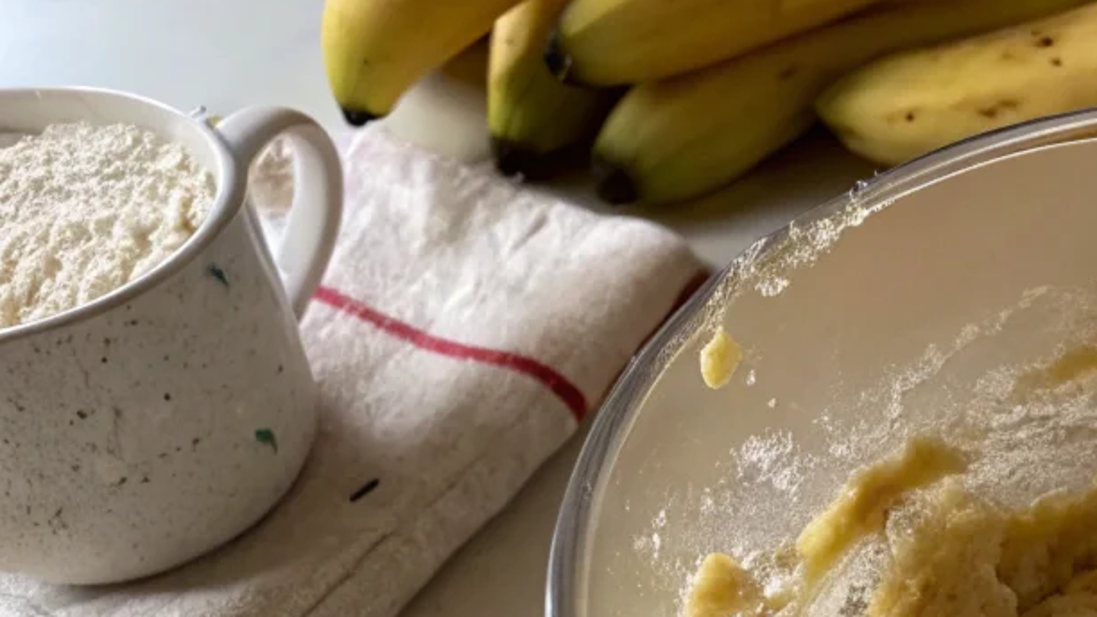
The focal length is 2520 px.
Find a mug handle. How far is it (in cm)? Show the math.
Pixel: (305, 192)
Opposite edges: (273, 106), (303, 312)
Apparent size = sqrt((303 - 273)^2 + (312 - 106)^2) = 208 px
Physical size ≈ 4.7 cm
Depth = focal length * physical size / apparent size = 2520 * 4.7 / 208 = 56.9 cm
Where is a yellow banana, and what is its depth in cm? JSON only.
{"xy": [794, 72], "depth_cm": 61.9}
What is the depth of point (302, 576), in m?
0.54
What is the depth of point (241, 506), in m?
0.55
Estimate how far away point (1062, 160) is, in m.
0.49
